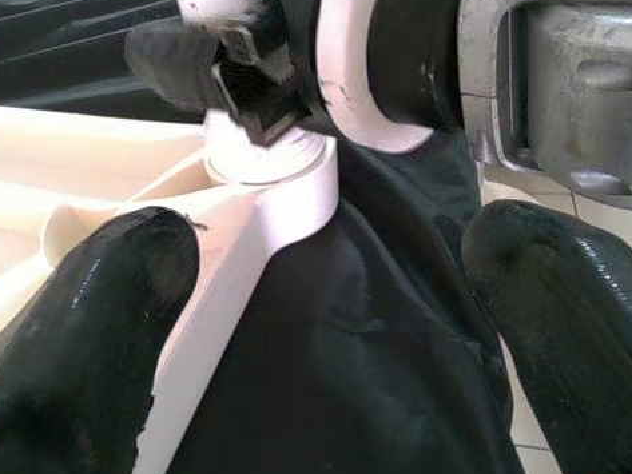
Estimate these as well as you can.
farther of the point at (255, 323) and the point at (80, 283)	point at (255, 323)
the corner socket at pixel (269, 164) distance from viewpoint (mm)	271
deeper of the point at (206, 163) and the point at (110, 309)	point at (206, 163)
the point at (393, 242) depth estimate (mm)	330
